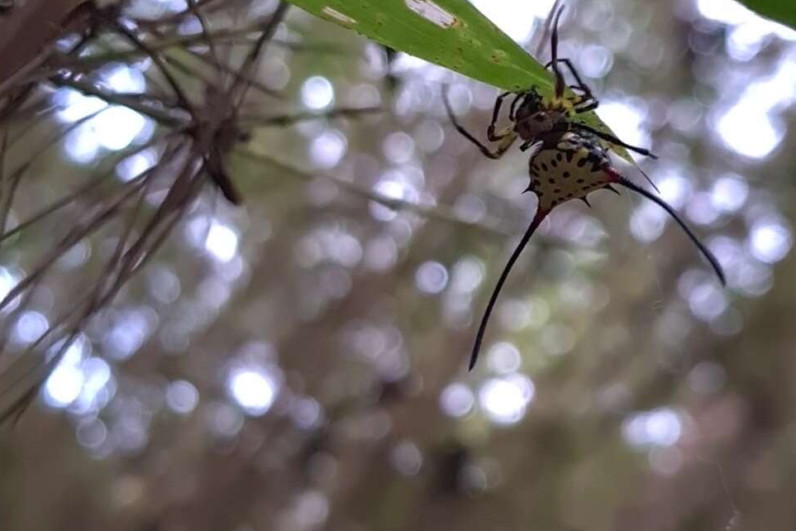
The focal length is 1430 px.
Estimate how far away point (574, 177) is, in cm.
15.1
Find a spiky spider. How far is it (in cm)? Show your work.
Location: (561, 158)
Edges: (475, 361), (558, 11)
Apparent size = √((558 - 475)² + (361 - 11)²) = 360 px
True size ≈ 3.8 cm
Depth = focal length × true size / apparent size = 1430 × 3.8 / 360 = 15.1 cm
